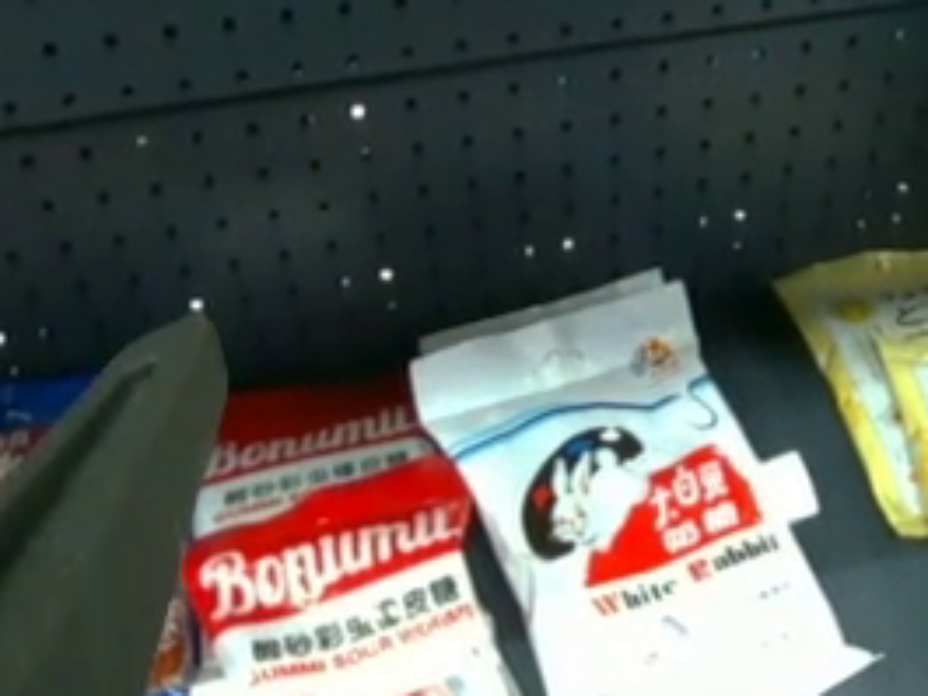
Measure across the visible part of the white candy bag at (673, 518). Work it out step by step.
Real size ≈ 14.5 cm
Opposite edges: (511, 584), (800, 468)
Size in the image = √((800 − 511)² + (584 − 468)²) = 311 px
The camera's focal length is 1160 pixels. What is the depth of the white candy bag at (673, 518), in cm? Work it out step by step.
Distance = focal length × real size / size in the image = 1160 × 14.5 / 311 = 54.1 cm
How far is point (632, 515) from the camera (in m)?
0.503
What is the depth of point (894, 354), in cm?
59.0
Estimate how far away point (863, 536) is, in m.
0.541
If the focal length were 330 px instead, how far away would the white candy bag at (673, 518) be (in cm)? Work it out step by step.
Distance = focal length × real size / size in the image = 330 × 14.5 / 311 = 15.4 cm
